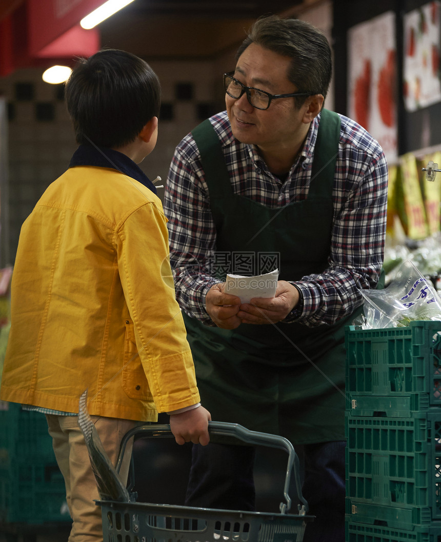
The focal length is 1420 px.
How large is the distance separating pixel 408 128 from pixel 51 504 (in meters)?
5.10

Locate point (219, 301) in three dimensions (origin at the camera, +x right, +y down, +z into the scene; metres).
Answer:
(0.00, 0.08, 3.66)

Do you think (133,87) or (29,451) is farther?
(29,451)

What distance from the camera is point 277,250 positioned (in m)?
4.10

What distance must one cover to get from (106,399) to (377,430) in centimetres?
60

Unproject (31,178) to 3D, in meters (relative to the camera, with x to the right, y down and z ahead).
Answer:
(-2.03, -1.00, 15.33)

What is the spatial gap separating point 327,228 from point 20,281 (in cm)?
113

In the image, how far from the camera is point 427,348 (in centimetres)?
289

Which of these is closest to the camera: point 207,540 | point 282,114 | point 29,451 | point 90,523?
point 207,540

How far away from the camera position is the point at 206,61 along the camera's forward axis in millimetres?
15687

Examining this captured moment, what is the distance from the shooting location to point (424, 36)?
934 centimetres

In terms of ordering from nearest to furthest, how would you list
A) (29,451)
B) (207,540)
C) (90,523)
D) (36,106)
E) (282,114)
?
1. (207,540)
2. (90,523)
3. (282,114)
4. (29,451)
5. (36,106)

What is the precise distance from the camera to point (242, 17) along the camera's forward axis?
13617 millimetres

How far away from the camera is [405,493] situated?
2.94 m

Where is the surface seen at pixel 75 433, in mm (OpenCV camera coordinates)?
(-323, 363, 3178)

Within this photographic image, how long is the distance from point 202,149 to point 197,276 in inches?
14.4

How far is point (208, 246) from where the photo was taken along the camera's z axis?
4227mm

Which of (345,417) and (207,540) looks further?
(345,417)

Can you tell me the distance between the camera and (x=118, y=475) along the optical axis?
2904 millimetres

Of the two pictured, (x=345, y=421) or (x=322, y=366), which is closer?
(x=345, y=421)

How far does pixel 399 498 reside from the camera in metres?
2.99

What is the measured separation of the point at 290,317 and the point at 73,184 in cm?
84

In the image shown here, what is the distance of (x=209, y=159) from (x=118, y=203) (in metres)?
0.93
